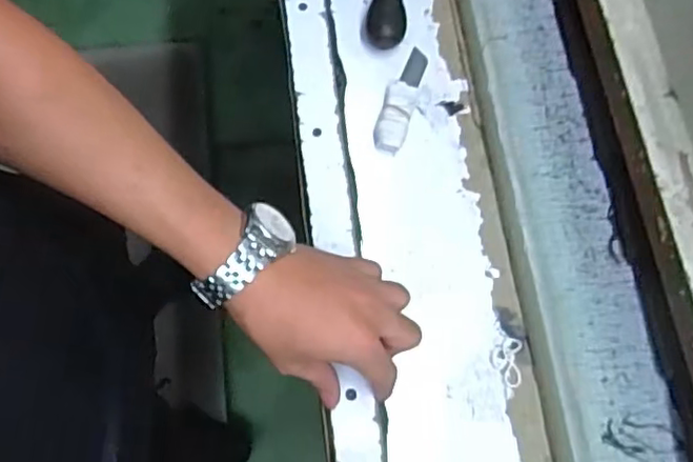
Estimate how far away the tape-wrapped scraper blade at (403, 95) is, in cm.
56.0
